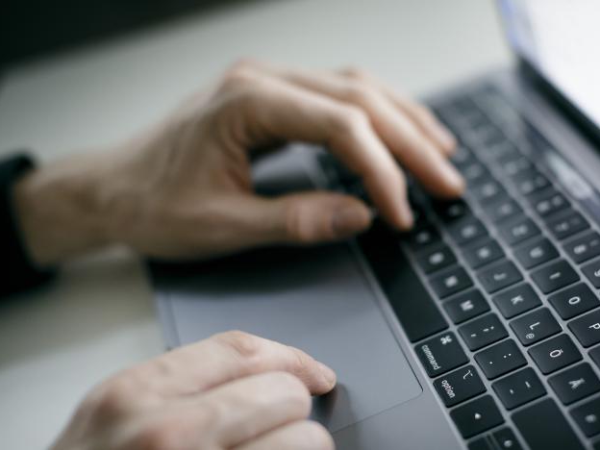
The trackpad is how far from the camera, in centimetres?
39.3

